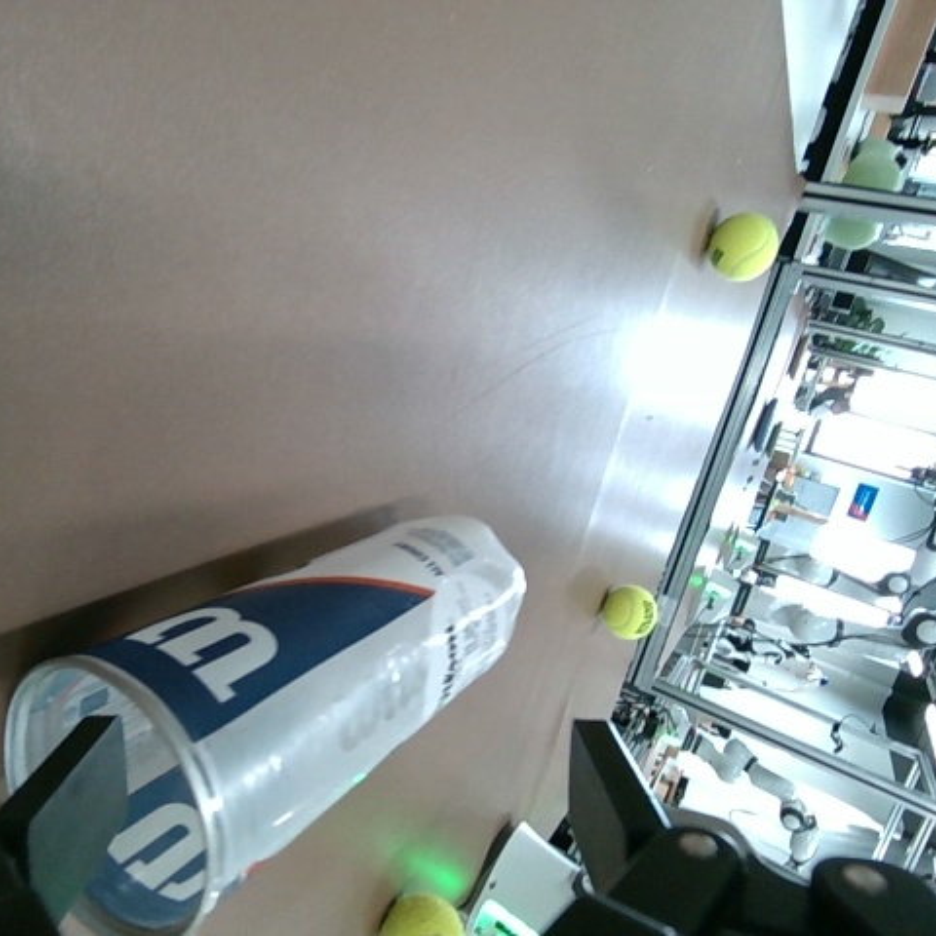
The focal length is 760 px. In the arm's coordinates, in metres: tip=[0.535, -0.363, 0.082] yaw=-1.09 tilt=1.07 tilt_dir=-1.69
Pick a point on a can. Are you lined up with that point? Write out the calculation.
Can: pixel (260, 701)
Spot straight below the gripper: (155, 651)
Error right in the image ≈ 0.011 m
Error up in the image ≈ -0.017 m
Image right, in the arm's axes = (cos(yaw), sin(yaw)) = (cos(-1.09), sin(-1.09)) = (0.462, -0.887)
Image up, in the arm's axes = (-sin(yaw), cos(yaw)) = (0.887, 0.462)
Move = error right × image right + error up × image up = 0.011 × (0.462, -0.887) + (-0.017) × (0.887, 0.462) = (-0.010, -0.018) m
Goal = tip + move = (0.535, -0.363) + (-0.010, -0.018) = (0.525, -0.381) m
Length of the move = √((-0.010)² + (-0.018)²) = 0.021 m
Lined up (within 0.02 m)? 0.021 ≥ 0.02, so no
